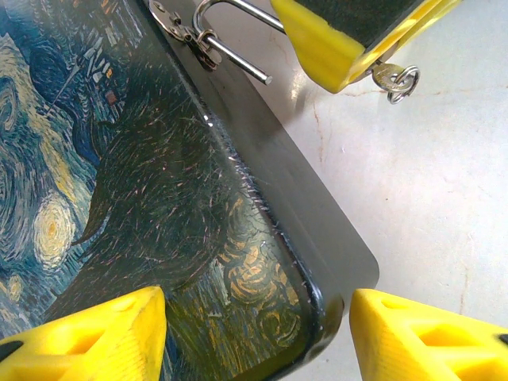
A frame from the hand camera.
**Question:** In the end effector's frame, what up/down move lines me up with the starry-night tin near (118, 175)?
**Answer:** 3cm up

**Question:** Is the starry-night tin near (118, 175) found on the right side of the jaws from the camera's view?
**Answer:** No

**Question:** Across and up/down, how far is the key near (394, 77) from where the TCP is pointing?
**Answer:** 5cm to the right, 6cm up

